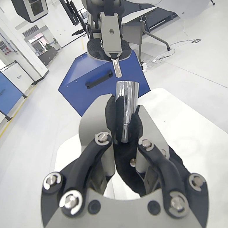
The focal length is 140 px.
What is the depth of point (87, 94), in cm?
70.5
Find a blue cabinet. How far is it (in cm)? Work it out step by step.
Pixel: (84, 78)
Edges: (60, 91), (139, 65)
Size in the image = √((139 - 60)² + (91 - 65)²) = 83 px
Real size ≈ 41.2 cm
Distance = focal length · real size / size in the image = 140 · 41.2 / 83 = 69.5 cm
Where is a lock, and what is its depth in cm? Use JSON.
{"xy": [127, 104], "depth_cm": 11.8}
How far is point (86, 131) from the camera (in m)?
0.093
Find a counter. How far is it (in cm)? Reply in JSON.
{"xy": [210, 142], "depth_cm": 37.9}
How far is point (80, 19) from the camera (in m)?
2.457
